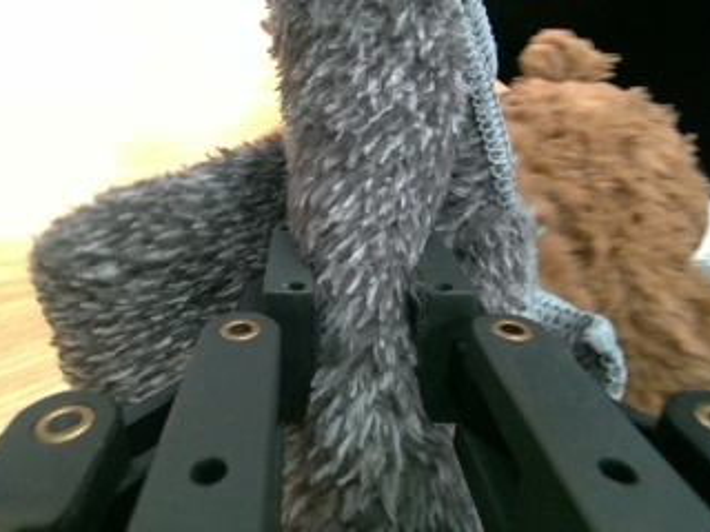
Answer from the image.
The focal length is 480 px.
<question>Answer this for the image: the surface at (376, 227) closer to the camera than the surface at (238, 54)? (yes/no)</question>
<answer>Yes.</answer>
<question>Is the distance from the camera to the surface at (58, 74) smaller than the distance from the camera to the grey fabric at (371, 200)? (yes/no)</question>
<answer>No.</answer>
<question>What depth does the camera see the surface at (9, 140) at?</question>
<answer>226 mm.</answer>
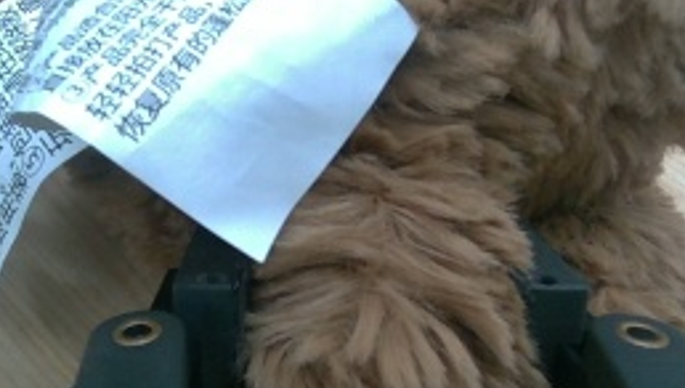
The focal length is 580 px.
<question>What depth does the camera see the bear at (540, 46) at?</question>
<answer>82 mm.</answer>
